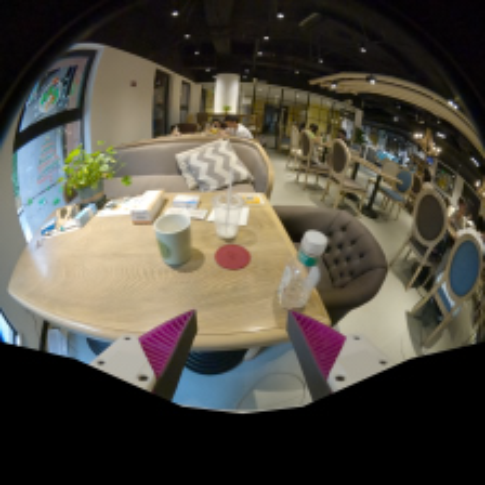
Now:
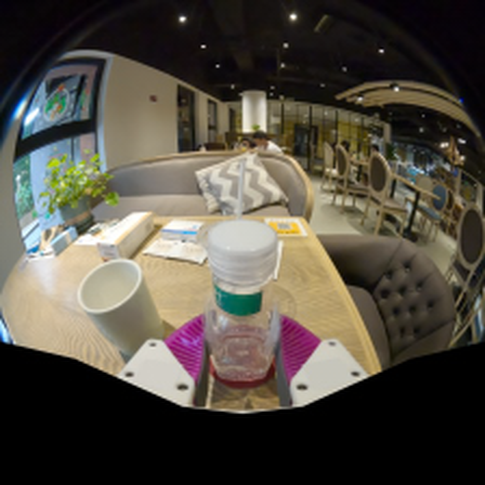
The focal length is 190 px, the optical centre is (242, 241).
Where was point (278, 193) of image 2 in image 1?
[245, 174]
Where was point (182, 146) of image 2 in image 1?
[156, 126]
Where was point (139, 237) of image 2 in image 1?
[159, 206]
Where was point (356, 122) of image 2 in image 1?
[327, 105]
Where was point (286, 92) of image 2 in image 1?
[260, 75]
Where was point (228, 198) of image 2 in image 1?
[205, 177]
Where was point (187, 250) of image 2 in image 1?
[191, 212]
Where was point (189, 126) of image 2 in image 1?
[163, 107]
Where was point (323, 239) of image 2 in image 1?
[278, 208]
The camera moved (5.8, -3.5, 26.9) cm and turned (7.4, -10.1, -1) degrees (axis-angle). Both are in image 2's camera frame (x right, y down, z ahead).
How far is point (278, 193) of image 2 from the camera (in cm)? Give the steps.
In image 1: (245, 174)
Lens distortion: small
With the camera's turn undone = (245, 174) rotated by (-7.4, 10.1, 1) degrees = (279, 200)
Disparity in y = 200 − 193 = 7 px, too small to triangulate
Depth ≈ 113.3 cm
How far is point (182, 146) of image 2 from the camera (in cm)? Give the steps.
In image 1: (156, 126)
Lens distortion: too large to triangulate
Depth ≈ 366.2 cm
